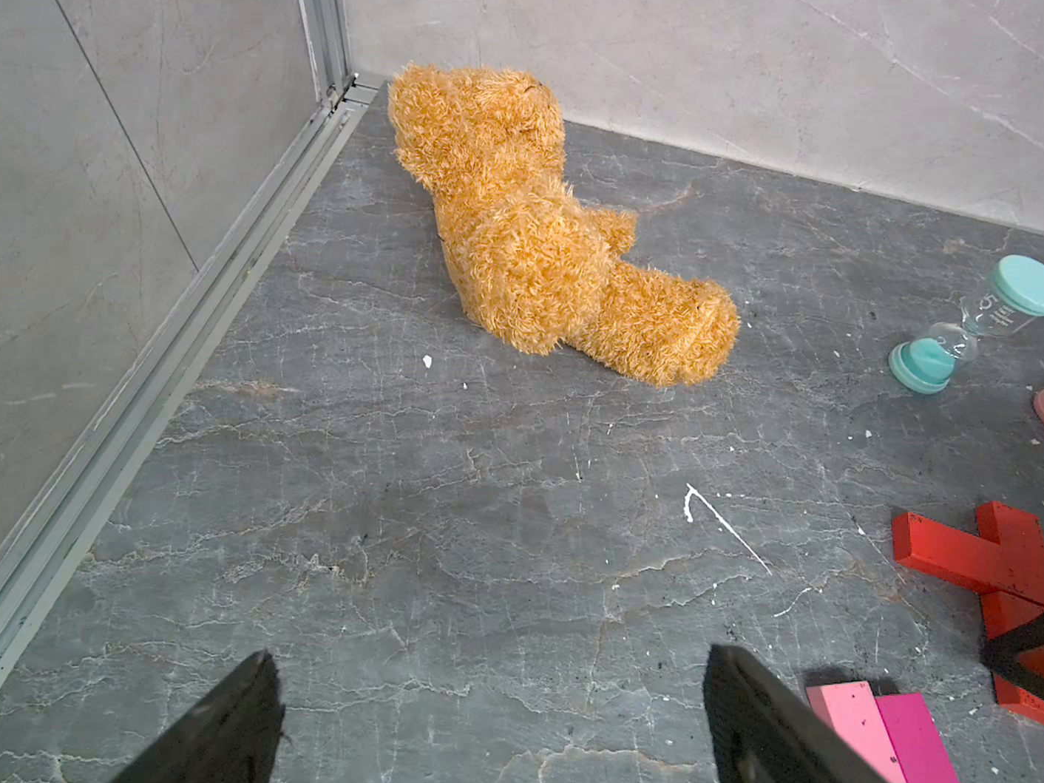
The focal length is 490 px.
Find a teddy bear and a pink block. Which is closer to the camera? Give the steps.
Teddy bear: at (546, 280), depth ~ 21.8 cm
Pink block: at (920, 751), depth ~ 25.4 cm
Comparison: 21.8 < 25.4
Answer: teddy bear
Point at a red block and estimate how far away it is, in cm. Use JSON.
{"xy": [1009, 613], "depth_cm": 29.5}
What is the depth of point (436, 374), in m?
0.355
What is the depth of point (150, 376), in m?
0.391
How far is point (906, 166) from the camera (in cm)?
51.2
